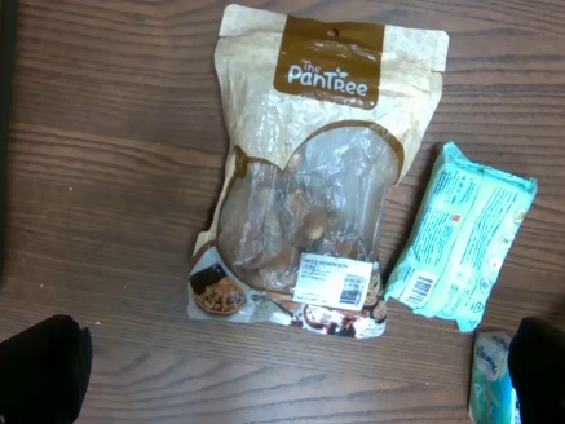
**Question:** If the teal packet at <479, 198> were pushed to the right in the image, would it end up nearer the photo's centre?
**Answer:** No

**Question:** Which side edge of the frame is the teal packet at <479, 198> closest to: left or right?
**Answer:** Right

